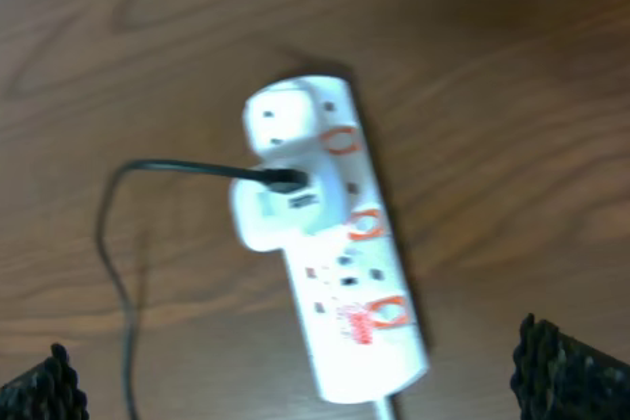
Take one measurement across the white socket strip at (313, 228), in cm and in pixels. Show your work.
Real size ≈ 20.7 cm
Opposite edges: (272, 85), (364, 401)
Size in the image = √((364 - 272)² + (401 - 85)²) = 329 px
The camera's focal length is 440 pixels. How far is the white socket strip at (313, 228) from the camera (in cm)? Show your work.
Distance = focal length · real size / size in the image = 440 · 20.7 / 329 = 27.7 cm
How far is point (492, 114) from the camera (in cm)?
26.9
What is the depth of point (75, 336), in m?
0.373
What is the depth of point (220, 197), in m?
0.331
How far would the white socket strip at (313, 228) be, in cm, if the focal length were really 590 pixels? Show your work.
Distance = focal length · real size / size in the image = 590 · 20.7 / 329 = 37.1 cm
